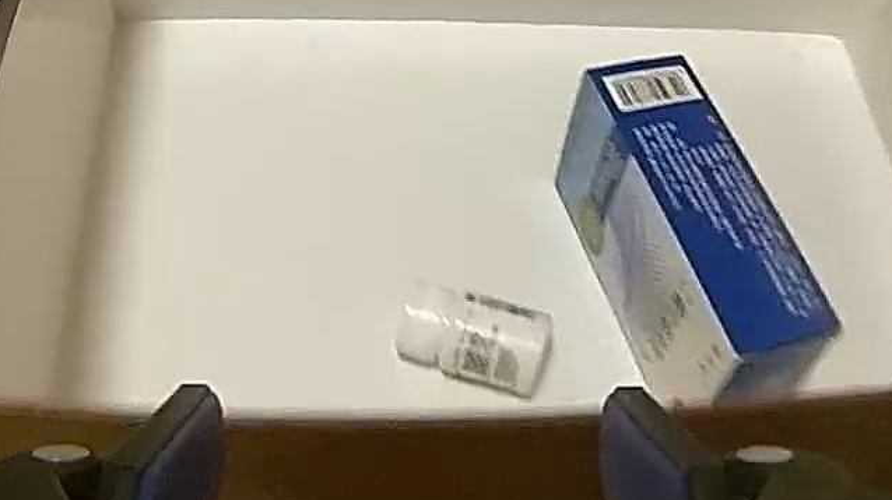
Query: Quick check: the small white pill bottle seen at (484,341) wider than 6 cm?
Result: no
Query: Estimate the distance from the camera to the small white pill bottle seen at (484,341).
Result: ~32.6 cm
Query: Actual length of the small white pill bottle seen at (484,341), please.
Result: ~4.9 cm
